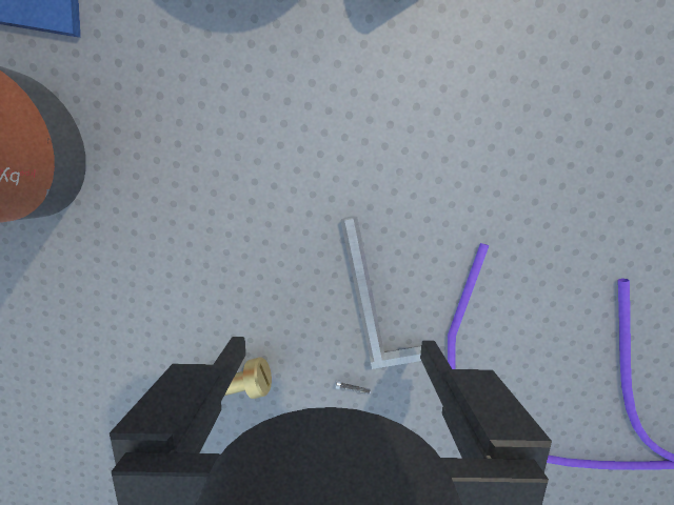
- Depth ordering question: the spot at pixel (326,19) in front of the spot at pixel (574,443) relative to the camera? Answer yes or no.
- Yes.
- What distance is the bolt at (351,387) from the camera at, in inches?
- 6.1 in.
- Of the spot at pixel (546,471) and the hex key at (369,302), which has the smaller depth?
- The hex key at (369,302).
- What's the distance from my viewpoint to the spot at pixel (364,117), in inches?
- 4.9 in.
